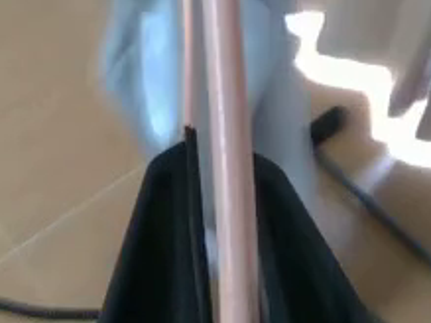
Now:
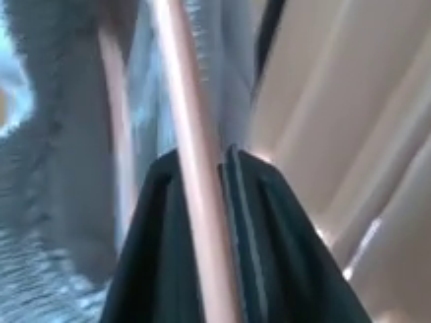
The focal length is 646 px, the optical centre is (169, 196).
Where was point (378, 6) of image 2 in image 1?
out of view
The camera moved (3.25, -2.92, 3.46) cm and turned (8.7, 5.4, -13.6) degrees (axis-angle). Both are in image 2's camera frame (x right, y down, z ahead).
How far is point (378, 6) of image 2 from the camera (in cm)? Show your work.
Same point in image 1: out of view, so can't triangulate
Depth by eye ≈ 78.9 cm
